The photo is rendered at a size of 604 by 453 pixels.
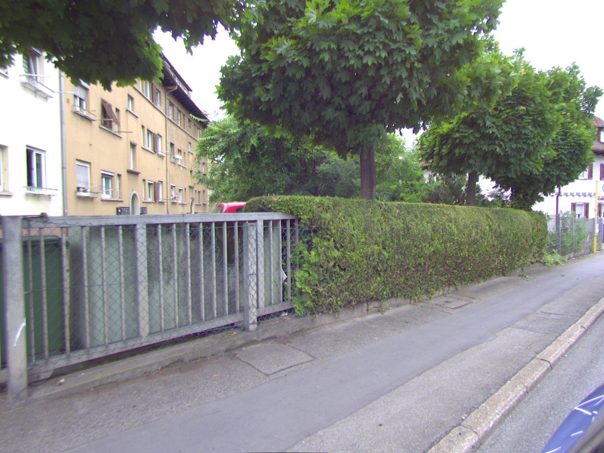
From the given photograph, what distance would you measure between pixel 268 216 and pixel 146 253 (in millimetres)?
1409

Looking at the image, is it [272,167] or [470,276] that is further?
[272,167]

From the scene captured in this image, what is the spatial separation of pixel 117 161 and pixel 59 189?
17.4 ft

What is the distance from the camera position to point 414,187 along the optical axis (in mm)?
15170

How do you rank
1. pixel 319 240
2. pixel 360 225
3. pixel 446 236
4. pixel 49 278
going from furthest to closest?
pixel 446 236 → pixel 360 225 → pixel 319 240 → pixel 49 278

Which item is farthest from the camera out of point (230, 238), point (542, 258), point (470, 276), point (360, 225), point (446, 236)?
point (542, 258)

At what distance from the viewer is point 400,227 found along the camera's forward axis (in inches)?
223

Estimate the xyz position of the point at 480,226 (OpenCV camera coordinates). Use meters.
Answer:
(3.58, 0.01, 7.69)

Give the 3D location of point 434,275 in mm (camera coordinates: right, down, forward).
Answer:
(2283, 803, 6583)

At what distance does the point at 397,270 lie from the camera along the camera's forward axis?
5710 mm

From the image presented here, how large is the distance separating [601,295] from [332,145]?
19.9ft

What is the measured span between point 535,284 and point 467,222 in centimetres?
239

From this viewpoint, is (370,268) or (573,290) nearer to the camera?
(370,268)

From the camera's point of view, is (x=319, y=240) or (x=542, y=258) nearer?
(x=319, y=240)

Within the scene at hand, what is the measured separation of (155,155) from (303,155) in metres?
14.0

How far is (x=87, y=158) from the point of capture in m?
14.1

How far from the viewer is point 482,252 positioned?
781 centimetres

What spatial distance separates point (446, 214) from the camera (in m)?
6.82

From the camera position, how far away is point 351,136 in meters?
4.77

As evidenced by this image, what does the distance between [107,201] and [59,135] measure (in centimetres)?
419

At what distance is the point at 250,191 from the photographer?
14713 mm

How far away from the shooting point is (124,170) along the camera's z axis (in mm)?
17998

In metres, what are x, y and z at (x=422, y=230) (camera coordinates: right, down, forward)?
(1.92, 0.06, 6.08)
